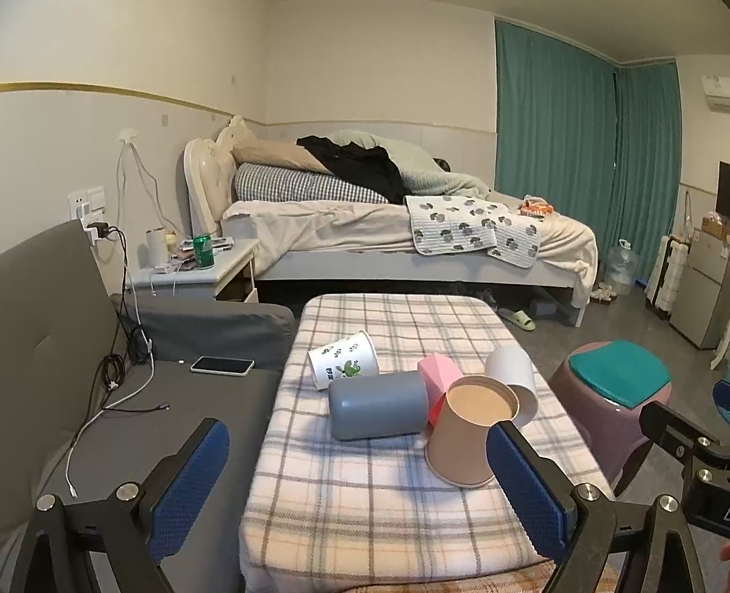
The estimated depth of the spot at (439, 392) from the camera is 0.34 meters.
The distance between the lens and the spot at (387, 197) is 1.56 meters.
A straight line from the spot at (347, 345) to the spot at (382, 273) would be 1.12 meters long.
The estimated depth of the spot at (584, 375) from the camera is 0.51 meters.
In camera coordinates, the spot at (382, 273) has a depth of 1.51 meters.
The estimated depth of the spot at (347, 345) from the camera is 0.41 meters.
